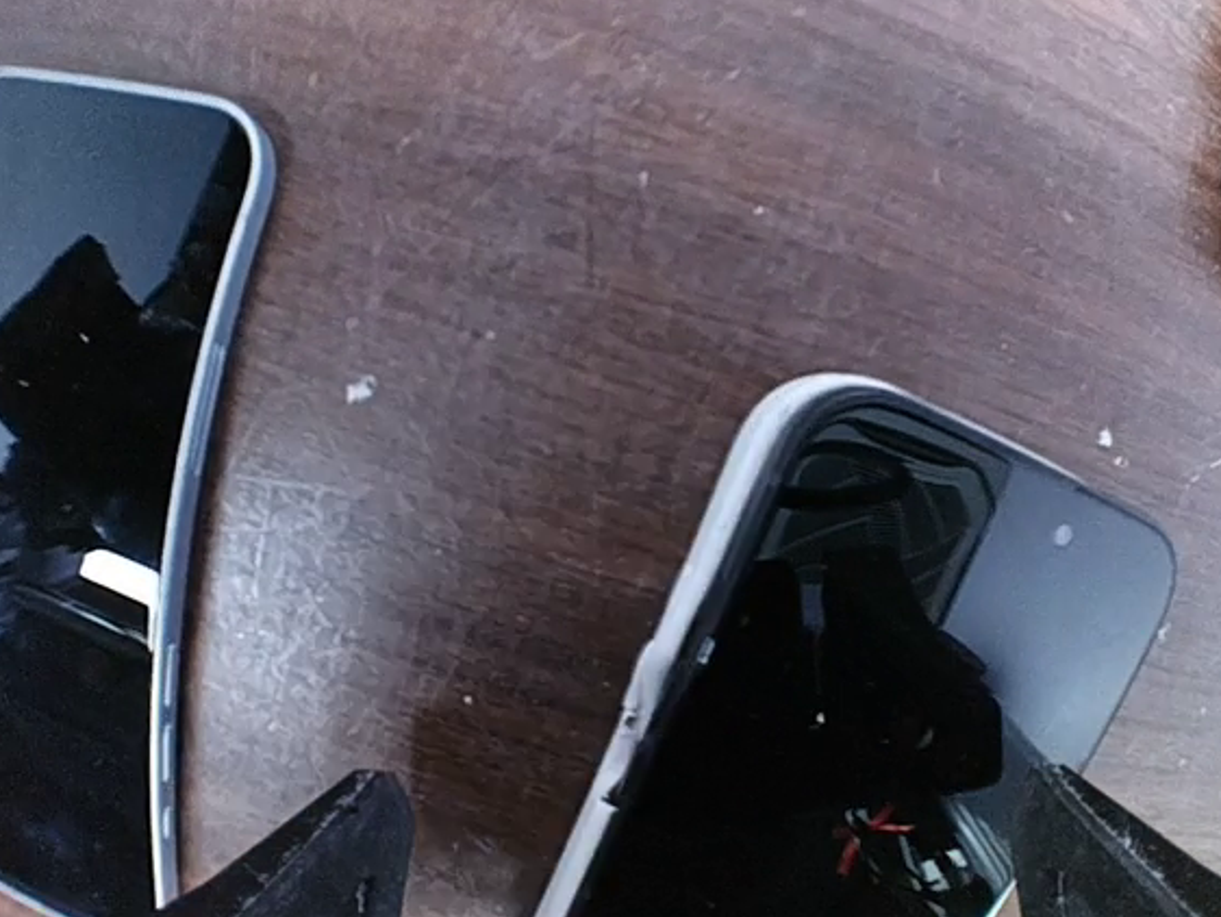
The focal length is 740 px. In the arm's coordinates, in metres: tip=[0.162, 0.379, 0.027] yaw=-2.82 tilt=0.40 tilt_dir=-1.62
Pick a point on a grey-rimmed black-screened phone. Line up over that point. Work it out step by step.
Grey-rimmed black-screened phone: at (861, 724)
Where the gripper would land: (703, 801)
Offset right in the image ~ 0.023 m
Offset up in the image ~ 0.010 m
Image right, in the arm's axes = (cos(yaw), sin(yaw)) = (cos(-2.82), sin(-2.82)) = (-0.949, -0.316)
Image up, in the arm's axes = (-sin(yaw), cos(yaw)) = (0.316, -0.949)
Move = offset right * image right + offset up * image up = 0.023 * (-0.949, -0.316) + 0.010 * (0.316, -0.949) = (-0.019, -0.017) m
New position = tip + move = (0.162, 0.379) + (-0.019, -0.017) = (0.143, 0.362) m
Length of the move = sqrt((-0.019)**2 + (-0.017)**2) = 0.025 m
Already lined up (within 0.02 m)? 0.025 >= 0.02, so no
